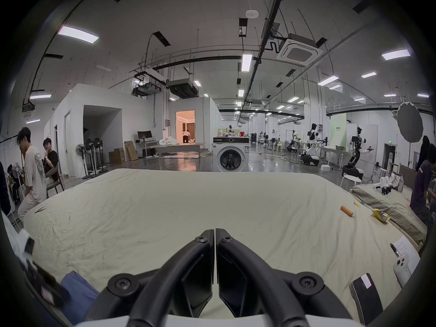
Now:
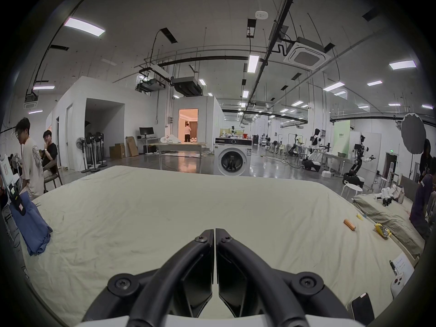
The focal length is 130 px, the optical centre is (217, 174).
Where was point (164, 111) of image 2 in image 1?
[161, 114]
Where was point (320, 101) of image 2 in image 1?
[316, 96]
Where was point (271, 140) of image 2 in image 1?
[269, 137]
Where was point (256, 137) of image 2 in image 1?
[254, 135]
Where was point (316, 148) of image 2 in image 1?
[314, 143]
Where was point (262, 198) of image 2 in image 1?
[260, 190]
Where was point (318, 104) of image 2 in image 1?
[314, 99]
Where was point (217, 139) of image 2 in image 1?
[214, 139]
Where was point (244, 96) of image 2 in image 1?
[240, 95]
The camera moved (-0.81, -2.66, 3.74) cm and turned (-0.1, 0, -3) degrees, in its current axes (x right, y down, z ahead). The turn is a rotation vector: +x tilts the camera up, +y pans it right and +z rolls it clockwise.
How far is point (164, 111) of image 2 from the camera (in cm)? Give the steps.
Same point in image 1: (161, 114)
Lens distortion: too large to triangulate
Estimated depth ~ 572.7 cm
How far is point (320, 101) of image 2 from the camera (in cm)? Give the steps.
Same point in image 1: (316, 96)
Lens distortion: too large to triangulate
Estimated depth ~ 457.3 cm
